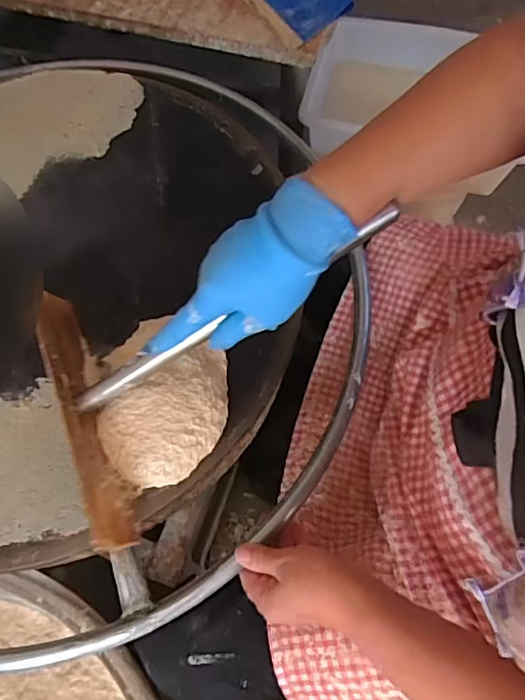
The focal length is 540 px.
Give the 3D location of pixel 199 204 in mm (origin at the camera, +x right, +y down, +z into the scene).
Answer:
(-71, -161, 588)

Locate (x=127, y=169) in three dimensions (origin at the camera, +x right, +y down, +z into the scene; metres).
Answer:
(-0.156, -0.208, 0.605)

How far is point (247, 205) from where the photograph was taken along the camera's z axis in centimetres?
58.7

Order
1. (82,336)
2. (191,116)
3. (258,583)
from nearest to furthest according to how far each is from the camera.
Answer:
(258,583), (82,336), (191,116)

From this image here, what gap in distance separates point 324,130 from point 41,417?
1.995ft

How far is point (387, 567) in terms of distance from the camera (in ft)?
1.61

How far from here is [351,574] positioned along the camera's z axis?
1.339 ft

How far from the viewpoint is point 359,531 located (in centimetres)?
54.7

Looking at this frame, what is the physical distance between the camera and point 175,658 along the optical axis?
0.49 metres

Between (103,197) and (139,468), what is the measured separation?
0.993 feet

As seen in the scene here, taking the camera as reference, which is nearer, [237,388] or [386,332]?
[237,388]

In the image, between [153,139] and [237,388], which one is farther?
[153,139]

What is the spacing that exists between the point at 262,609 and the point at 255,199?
1.328 ft

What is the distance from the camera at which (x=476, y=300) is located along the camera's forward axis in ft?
1.73

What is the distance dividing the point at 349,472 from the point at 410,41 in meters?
0.73

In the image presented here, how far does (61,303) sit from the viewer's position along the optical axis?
0.51 m

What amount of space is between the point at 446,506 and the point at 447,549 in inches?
1.60

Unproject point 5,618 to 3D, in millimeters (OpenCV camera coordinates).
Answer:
(-312, 322, 643)

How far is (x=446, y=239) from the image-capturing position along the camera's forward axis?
24.29 inches

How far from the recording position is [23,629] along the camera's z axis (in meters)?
0.64

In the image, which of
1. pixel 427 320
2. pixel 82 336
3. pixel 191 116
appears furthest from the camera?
pixel 191 116

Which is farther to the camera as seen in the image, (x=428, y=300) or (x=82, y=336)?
(x=428, y=300)

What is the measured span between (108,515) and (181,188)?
0.36m
